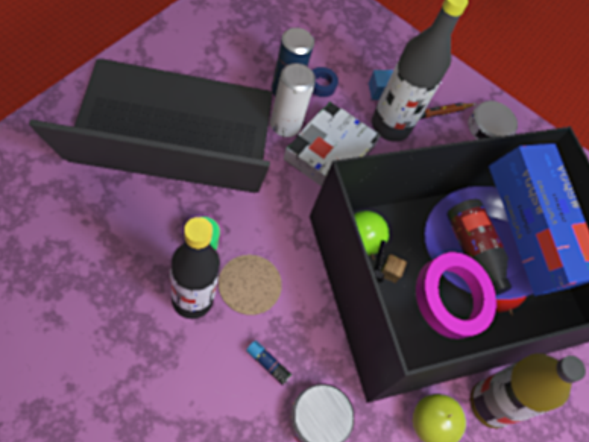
the spot at (418,47) range from camera = 920 mm.
the spot at (384,113) camera distance = 1048 mm.
the bottle at (480,242) range from camera = 868 mm.
depth to the spot at (527,407) = 781 mm.
the spot at (233,96) compared to the spot at (123,371), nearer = The spot at (123,371).
